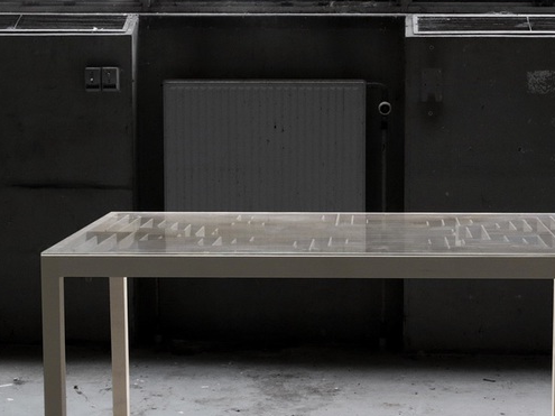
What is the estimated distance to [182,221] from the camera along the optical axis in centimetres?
315

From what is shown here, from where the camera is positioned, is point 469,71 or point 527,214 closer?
point 527,214

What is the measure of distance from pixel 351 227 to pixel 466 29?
1.66 m

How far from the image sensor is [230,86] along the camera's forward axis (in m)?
4.42

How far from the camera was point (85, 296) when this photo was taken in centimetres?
449

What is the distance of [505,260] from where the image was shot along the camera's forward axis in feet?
7.93

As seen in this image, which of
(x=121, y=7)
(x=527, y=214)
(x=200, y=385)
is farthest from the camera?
(x=121, y=7)

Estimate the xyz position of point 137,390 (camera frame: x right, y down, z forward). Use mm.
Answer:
(-469, 612, 3765)

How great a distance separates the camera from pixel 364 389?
3794 mm

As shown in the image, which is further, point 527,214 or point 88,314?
point 88,314

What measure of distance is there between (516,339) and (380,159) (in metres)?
0.89

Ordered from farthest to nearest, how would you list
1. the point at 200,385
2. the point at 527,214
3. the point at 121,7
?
the point at 121,7 > the point at 200,385 > the point at 527,214

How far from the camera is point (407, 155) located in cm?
436

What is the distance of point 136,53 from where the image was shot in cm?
452

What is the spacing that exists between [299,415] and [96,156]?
1.53 metres

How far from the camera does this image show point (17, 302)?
4.53 m

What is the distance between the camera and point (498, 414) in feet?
11.3

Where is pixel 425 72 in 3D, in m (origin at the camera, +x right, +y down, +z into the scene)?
(0.57, -0.52, 4.32)

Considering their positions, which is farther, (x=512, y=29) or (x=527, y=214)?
(x=512, y=29)

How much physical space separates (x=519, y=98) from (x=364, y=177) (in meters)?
0.67

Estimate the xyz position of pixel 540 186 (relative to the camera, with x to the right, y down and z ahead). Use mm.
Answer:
(1019, -83, 4320)

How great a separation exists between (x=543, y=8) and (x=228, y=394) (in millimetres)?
2060

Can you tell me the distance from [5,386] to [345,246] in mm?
1769
